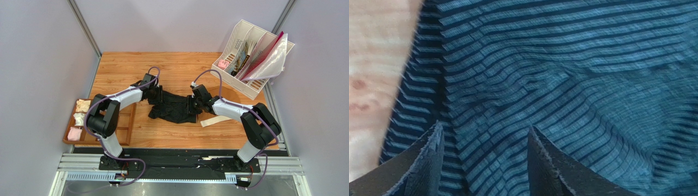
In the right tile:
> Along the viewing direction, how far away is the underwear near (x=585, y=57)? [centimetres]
~17.8 centimetres.
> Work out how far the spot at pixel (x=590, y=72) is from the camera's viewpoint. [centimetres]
~18.7 centimetres.
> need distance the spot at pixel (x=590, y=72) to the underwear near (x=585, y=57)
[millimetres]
~12 millimetres.
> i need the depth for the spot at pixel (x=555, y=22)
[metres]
~0.161 metres.
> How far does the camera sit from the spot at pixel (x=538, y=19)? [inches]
~6.2 inches.
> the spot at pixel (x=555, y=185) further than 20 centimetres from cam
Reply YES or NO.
NO.
